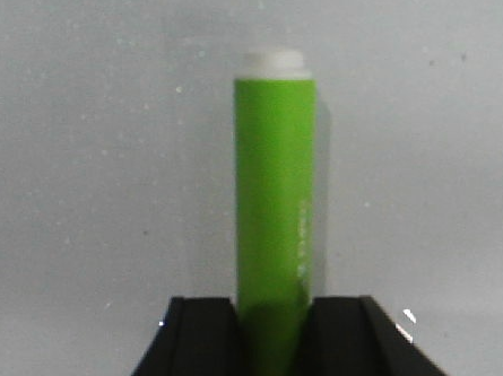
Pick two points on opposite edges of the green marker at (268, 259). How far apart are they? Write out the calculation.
Actual size: about 1.4 cm
Endpoints: (237, 259), (310, 259)
Apparent size = 310 - 237 = 73 px
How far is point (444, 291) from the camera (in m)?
0.121
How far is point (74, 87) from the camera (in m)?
0.114
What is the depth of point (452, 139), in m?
0.114
